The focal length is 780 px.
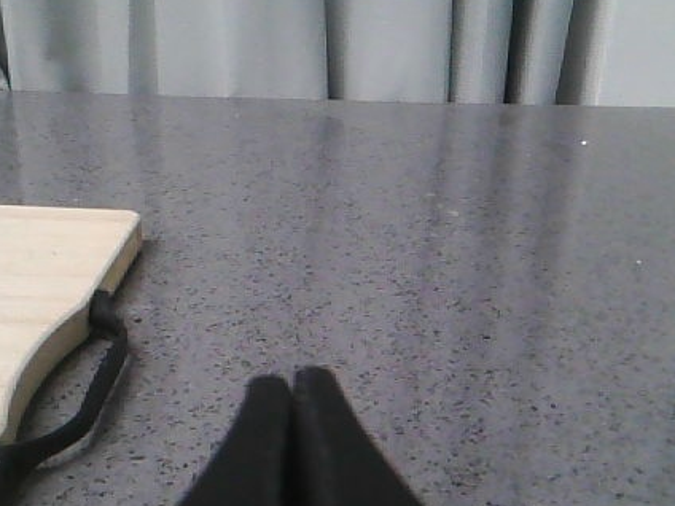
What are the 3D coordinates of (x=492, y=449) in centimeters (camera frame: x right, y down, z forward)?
(5.2, 6.6, 27.0)

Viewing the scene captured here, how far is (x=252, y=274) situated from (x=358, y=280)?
5.2 cm

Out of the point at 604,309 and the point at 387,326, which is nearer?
the point at 387,326

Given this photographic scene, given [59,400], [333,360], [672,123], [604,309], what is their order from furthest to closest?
1. [672,123]
2. [604,309]
3. [333,360]
4. [59,400]

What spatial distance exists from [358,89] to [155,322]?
44.7 centimetres

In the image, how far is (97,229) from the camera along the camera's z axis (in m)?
0.37

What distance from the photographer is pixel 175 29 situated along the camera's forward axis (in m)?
0.71

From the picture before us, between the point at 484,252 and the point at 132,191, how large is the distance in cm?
21.7

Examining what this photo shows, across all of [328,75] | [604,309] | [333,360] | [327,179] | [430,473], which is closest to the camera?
[430,473]

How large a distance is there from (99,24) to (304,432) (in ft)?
2.25

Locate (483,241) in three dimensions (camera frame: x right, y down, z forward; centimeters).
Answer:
(8.0, -0.7, 43.2)

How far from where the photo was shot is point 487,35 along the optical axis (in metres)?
0.70

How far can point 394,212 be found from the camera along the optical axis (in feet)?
1.53

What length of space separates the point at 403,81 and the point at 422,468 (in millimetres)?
514

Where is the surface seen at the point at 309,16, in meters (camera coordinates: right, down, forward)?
(-0.025, -0.213, 0.693)

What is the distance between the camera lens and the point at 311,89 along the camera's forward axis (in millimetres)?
720

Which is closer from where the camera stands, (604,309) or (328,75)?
(604,309)

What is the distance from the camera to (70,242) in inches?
14.16

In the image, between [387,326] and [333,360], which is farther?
[387,326]

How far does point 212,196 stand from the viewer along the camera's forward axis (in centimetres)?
47.8

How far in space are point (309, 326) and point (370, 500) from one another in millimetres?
257

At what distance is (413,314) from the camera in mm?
352

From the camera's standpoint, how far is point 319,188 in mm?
499
